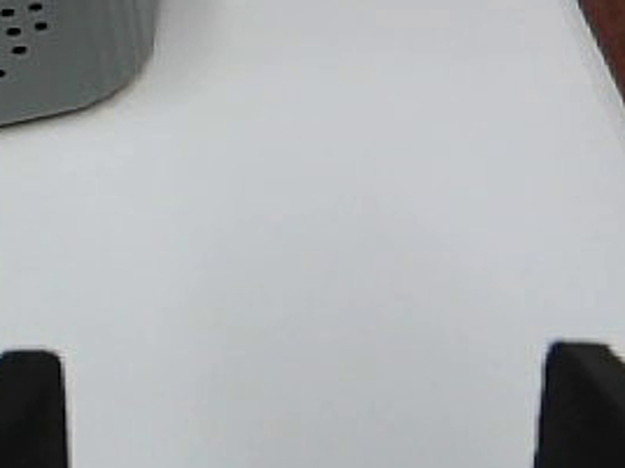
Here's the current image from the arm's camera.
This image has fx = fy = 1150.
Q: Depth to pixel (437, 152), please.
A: 17.9 inches
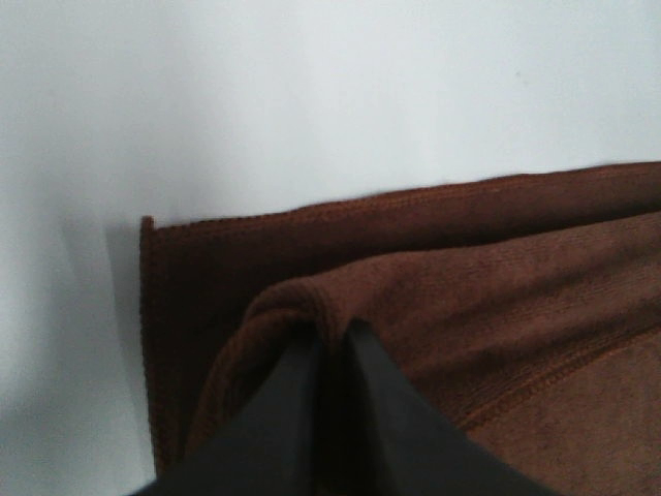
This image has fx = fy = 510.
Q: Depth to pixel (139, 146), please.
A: 5.6 inches
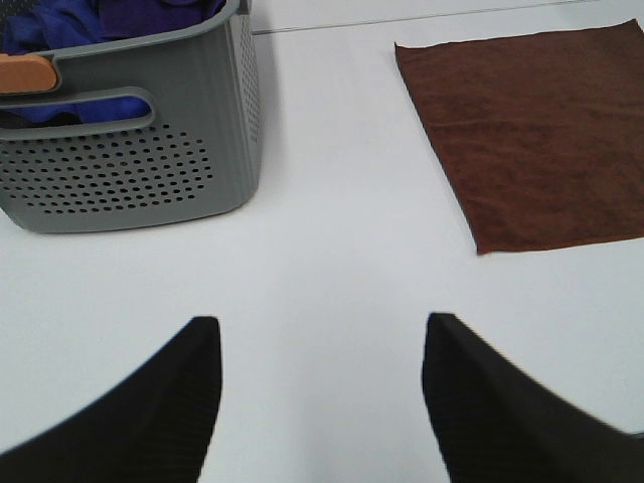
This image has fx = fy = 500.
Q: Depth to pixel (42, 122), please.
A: 14.2 inches
